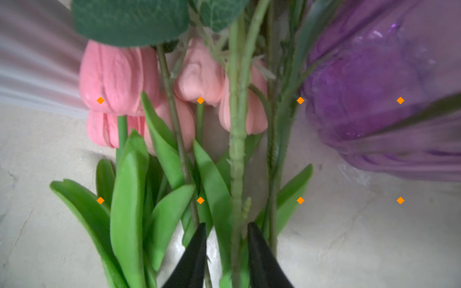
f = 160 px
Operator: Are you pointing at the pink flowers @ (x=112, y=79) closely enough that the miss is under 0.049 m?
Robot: No.
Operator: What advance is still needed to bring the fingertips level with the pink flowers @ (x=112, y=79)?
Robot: 0.017 m.
